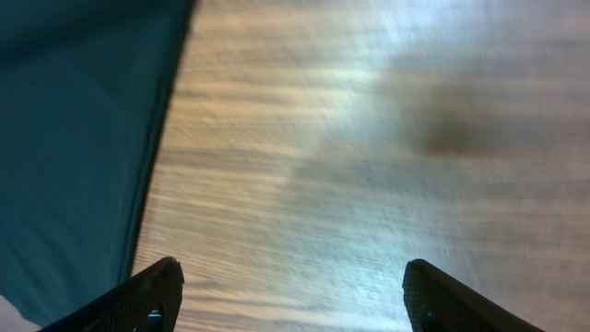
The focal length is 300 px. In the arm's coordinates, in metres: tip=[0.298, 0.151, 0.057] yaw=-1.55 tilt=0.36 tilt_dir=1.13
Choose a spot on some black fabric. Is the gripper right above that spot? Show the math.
Black fabric: pixel (90, 50)
Going straight down, the gripper lands at: (334, 198)
Gap right in the image: about -0.159 m
Gap up in the image: about 0.078 m
Image right, in the arm's axes = (cos(yaw), sin(yaw)) = (cos(-1.55), sin(-1.55)) = (0.021, -1.000)
Image up, in the arm's axes = (-sin(yaw), cos(yaw)) = (1.000, 0.021)
Move = gap right * image right + gap up * image up = -0.159 * (0.021, -1.000) + 0.078 * (1.000, 0.021) = (0.075, 0.161) m
Target = tip + move = (0.298, 0.151) + (0.075, 0.161) = (0.373, 0.312) m
Length of the move = sqrt(0.075^2 + 0.161^2) = 0.178 m
Lined up (within 0.02 m)? 0.178 >= 0.02, so no
